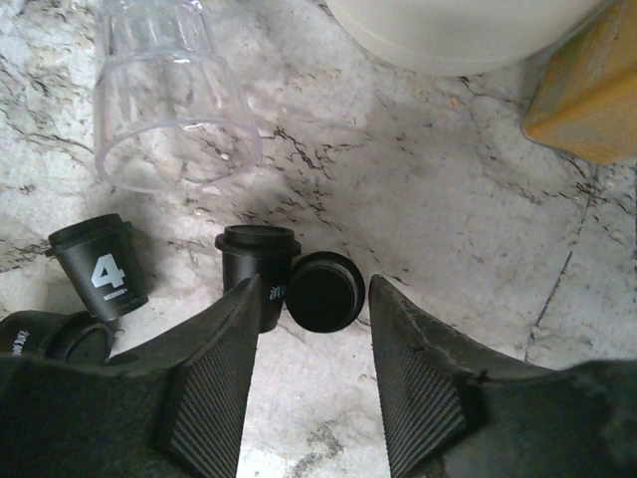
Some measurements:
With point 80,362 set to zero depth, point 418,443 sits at -3.7in.
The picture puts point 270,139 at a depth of 7.4in.
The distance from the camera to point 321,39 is 7.3in.
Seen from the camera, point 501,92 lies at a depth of 7.1in.
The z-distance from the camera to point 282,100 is 7.3in.
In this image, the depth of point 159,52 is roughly 6.0in.
